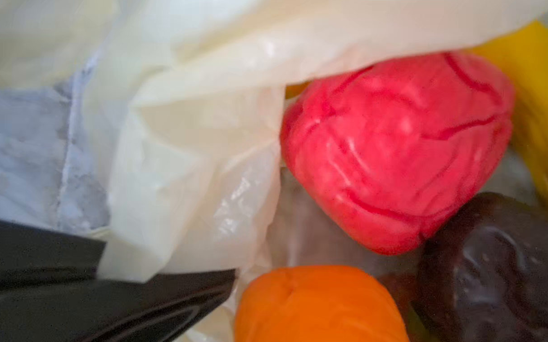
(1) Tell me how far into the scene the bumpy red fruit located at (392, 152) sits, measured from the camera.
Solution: 3 in
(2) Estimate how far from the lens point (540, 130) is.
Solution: 4 in
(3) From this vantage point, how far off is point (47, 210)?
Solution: 7 in
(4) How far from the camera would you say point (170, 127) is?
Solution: 3 in
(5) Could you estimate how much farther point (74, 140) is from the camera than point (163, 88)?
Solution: 4 in
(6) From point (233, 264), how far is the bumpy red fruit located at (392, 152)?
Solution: 2 in
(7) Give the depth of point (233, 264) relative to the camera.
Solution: 4 in
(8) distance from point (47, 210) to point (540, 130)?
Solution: 9 in
